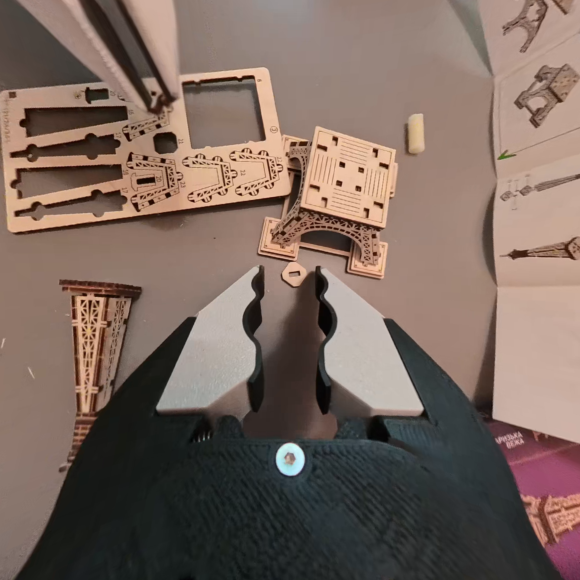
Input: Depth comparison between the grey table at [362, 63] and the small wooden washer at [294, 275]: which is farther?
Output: the grey table
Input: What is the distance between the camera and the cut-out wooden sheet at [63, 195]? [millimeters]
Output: 144mm
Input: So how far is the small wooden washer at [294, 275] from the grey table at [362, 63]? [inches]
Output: 6.7in
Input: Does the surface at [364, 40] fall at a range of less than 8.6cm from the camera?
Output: nope
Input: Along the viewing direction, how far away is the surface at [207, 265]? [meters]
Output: 0.153m
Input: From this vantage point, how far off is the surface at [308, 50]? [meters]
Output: 0.179m
